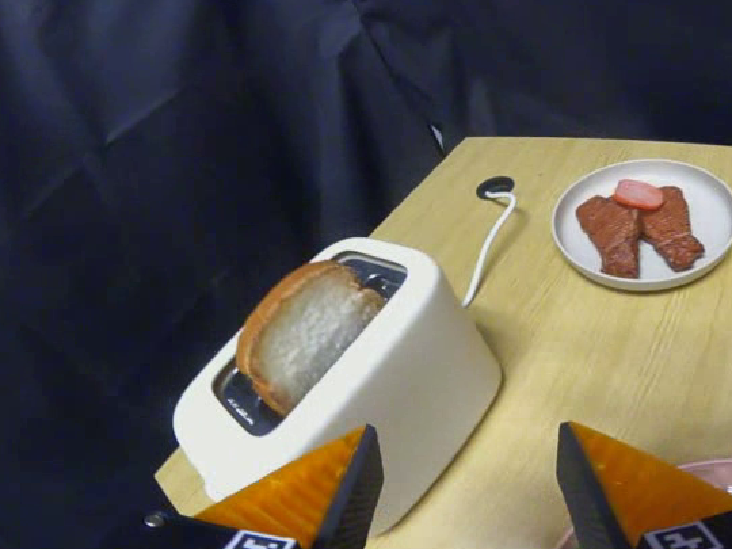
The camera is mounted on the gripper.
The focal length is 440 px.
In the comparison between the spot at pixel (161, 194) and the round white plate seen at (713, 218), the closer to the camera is the round white plate seen at (713, 218).
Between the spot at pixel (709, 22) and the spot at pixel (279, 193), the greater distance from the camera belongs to the spot at pixel (279, 193).
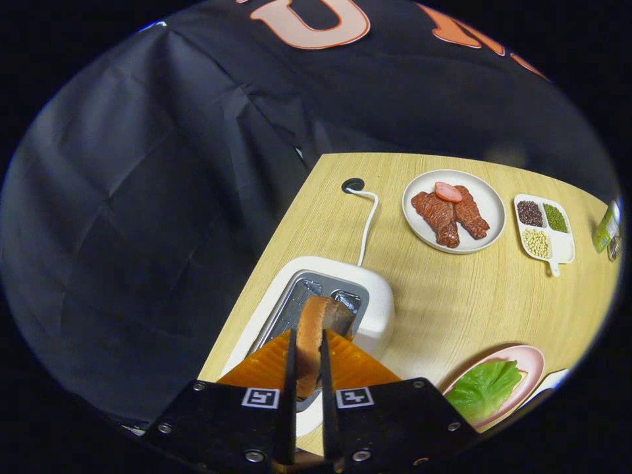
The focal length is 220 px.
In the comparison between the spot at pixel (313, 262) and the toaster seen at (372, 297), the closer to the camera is the toaster seen at (372, 297).
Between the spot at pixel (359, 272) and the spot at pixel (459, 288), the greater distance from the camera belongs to the spot at pixel (459, 288).
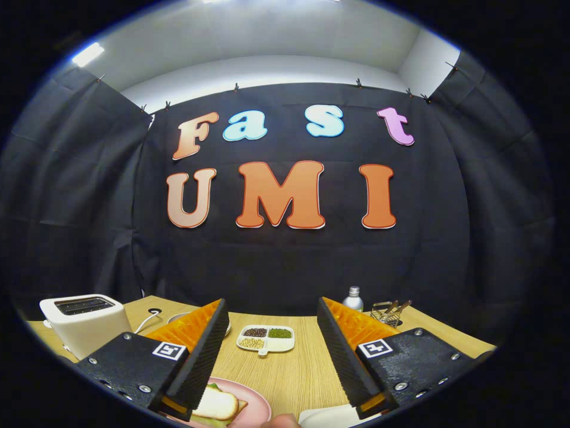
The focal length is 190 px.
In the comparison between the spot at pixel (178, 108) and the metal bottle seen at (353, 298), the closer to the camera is the metal bottle seen at (353, 298).
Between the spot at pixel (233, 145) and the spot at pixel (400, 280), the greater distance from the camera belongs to the spot at pixel (233, 145).
